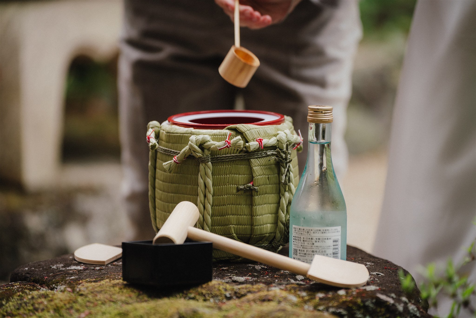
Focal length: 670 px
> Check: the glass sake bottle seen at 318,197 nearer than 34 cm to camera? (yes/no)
No.
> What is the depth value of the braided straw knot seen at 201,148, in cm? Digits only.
83.6
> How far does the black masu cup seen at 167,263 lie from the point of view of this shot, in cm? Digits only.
75.6
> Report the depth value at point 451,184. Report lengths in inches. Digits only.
42.6
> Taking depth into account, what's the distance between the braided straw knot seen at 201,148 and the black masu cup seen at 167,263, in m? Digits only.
0.156
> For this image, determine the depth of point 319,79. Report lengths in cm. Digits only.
116.3
